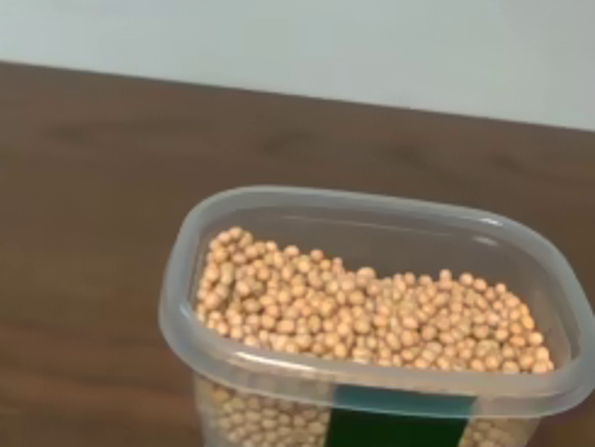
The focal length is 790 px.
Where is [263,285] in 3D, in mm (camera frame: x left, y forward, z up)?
(13, 310, -24)

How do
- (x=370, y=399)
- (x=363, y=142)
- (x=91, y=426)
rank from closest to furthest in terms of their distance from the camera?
(x=370, y=399) < (x=91, y=426) < (x=363, y=142)

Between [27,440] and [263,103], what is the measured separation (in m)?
0.36

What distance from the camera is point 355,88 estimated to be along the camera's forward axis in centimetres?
62.6

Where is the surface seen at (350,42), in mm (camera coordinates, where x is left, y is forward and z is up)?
(-42, 608, 140)

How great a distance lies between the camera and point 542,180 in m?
0.56

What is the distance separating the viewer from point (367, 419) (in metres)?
0.27

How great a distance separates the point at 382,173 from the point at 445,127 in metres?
0.10

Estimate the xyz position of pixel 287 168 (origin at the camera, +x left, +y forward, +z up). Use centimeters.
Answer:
(0.6, 52.2, 3.6)

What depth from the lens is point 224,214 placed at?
1.072 feet

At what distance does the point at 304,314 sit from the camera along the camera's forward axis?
0.30 metres

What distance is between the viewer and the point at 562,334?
29.4 cm

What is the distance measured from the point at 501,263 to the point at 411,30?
308 millimetres

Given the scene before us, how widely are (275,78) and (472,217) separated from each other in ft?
1.01

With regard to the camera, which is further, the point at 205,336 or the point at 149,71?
the point at 149,71

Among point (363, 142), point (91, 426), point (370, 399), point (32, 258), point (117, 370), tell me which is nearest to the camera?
point (370, 399)

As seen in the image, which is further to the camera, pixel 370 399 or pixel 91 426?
pixel 91 426

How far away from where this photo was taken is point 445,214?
34.9 cm

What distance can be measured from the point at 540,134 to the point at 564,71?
0.180ft

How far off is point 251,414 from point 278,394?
2.3 cm

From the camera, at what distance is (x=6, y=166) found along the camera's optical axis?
0.48 metres

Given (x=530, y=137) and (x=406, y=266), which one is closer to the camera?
(x=406, y=266)

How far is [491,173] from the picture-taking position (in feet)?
1.82
